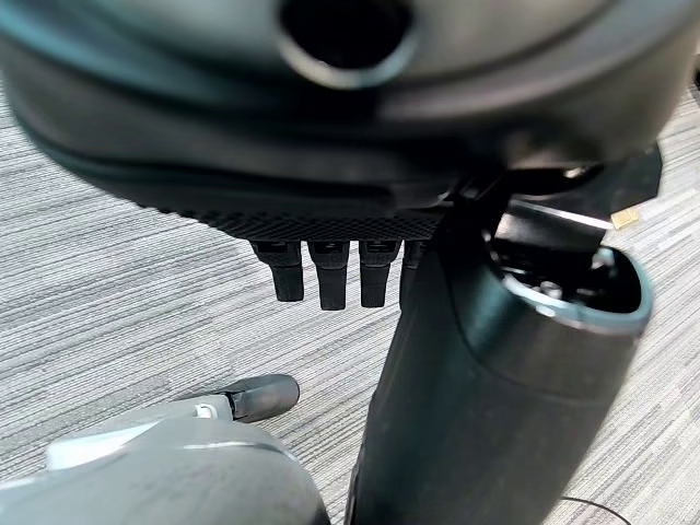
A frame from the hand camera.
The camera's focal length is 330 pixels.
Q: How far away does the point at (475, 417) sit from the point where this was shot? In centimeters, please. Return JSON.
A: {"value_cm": 6.7}
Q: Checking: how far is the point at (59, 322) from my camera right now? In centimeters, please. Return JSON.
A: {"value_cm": 50.6}
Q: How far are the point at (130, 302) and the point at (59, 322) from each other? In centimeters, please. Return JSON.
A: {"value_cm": 10.0}
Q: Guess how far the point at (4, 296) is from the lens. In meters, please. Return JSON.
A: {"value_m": 0.492}
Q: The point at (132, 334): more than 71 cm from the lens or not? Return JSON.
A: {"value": false}
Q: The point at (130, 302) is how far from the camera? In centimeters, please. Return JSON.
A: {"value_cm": 53.3}
